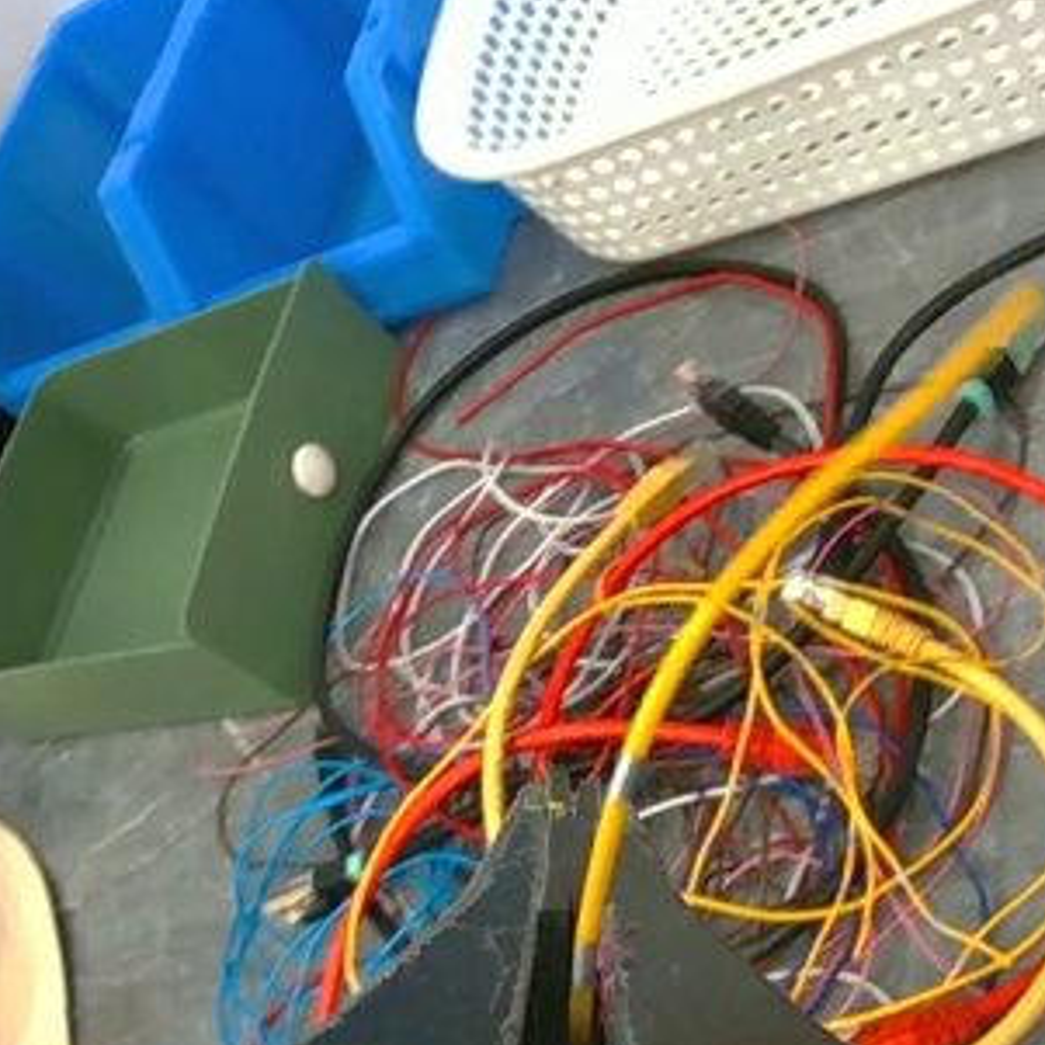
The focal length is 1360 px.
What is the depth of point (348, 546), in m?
0.56
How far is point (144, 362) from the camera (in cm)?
65.5
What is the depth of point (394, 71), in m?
0.54
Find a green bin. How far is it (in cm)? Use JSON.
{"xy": [151, 501], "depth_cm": 67.5}
